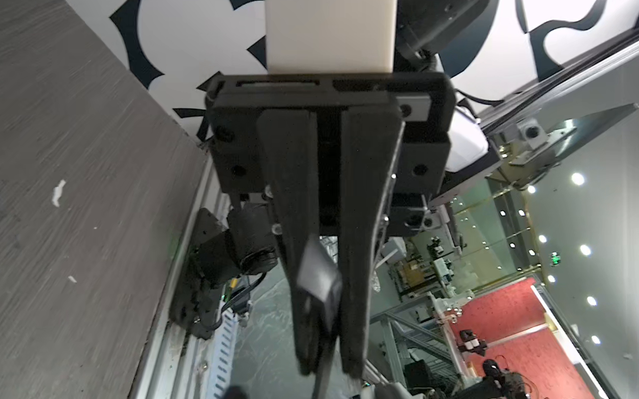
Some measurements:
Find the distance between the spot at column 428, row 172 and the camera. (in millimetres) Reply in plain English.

Looks like 142 millimetres.

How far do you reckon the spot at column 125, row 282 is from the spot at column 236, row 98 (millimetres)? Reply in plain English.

My estimate is 342 millimetres.

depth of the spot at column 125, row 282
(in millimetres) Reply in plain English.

The depth is 374 millimetres.

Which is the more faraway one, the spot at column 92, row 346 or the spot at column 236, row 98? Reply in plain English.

That would be the spot at column 92, row 346.

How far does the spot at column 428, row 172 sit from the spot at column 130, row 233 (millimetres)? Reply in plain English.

The distance is about 391 millimetres.

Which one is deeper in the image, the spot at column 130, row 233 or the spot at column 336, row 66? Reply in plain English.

It would be the spot at column 130, row 233.

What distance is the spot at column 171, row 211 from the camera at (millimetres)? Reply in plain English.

I'd say 501 millimetres.

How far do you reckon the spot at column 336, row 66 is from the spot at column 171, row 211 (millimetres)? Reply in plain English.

Just about 443 millimetres.

